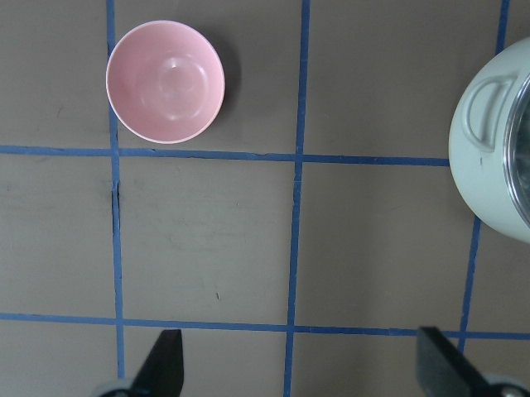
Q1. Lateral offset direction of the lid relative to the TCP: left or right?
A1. right

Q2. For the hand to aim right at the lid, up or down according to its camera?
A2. up

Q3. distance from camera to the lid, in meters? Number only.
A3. 0.371

